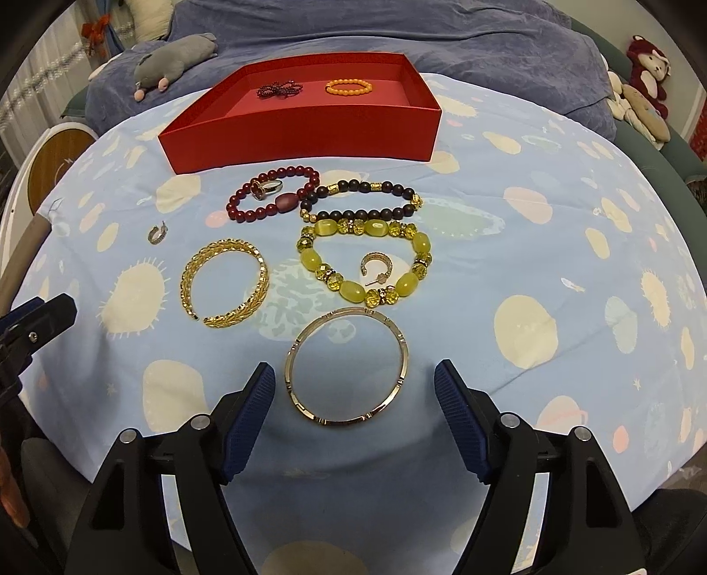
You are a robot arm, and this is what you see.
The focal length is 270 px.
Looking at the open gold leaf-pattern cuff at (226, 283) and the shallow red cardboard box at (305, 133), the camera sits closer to the open gold leaf-pattern cuff.
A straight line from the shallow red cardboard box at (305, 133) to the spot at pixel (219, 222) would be 94 millimetres long.
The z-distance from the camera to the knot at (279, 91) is 287 millimetres.
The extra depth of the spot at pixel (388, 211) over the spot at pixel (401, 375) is 43 millimetres.
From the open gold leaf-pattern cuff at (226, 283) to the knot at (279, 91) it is 308 millimetres.
